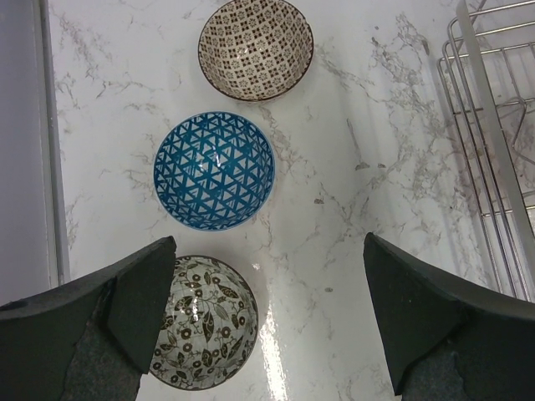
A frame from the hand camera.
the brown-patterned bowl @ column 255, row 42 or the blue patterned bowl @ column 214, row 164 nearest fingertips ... The blue patterned bowl.
